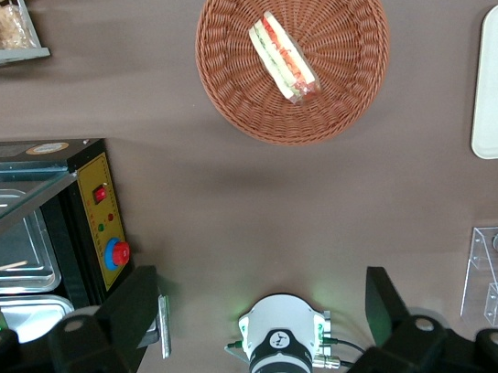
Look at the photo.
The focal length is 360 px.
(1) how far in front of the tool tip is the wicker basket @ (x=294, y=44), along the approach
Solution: 380 millimeters
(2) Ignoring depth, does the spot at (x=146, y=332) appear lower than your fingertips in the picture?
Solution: yes
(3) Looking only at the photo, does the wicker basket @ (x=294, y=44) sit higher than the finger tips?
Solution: yes
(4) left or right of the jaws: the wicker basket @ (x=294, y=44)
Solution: right
